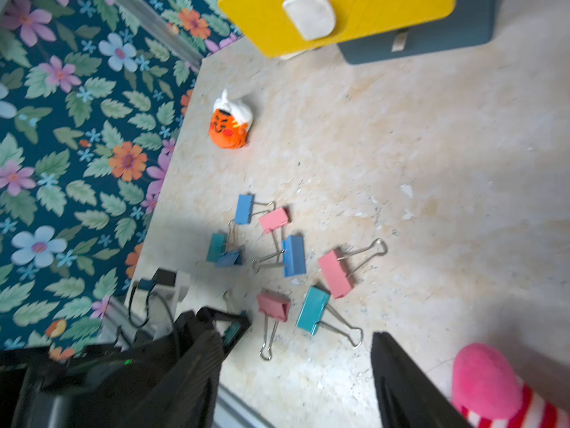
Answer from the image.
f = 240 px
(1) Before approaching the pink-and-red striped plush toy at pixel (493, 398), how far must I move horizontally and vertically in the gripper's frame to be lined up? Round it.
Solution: 13 centimeters right, then 8 centimeters down
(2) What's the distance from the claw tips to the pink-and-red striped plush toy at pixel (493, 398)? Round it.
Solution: Approximately 15 centimeters
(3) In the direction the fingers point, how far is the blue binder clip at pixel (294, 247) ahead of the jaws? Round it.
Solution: Approximately 22 centimeters
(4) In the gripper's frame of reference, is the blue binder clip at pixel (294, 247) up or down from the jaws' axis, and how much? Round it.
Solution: 11 centimeters down
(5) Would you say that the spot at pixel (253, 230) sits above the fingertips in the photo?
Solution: Yes
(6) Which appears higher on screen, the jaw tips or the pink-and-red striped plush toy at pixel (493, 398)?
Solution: The jaw tips
